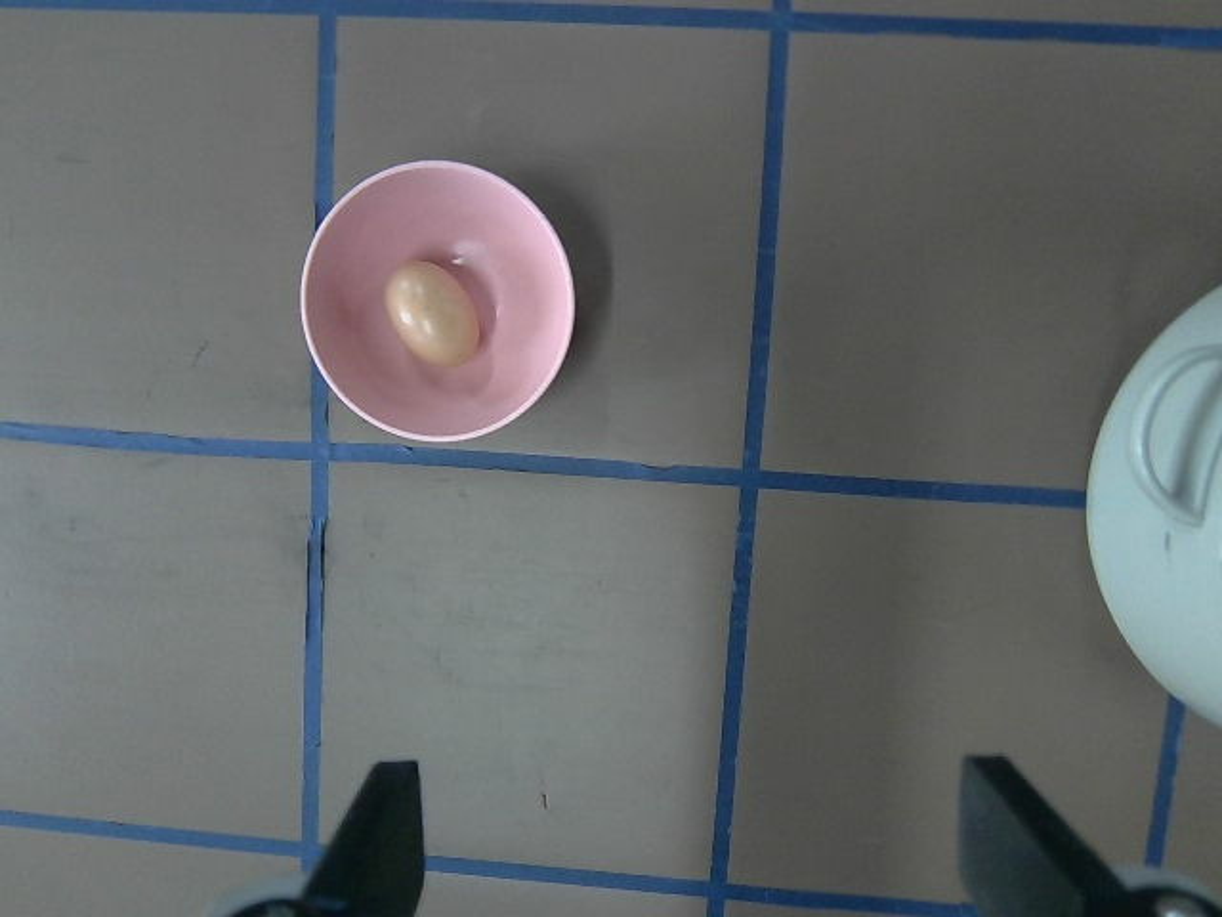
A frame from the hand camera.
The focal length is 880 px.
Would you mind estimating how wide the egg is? Around 43mm.
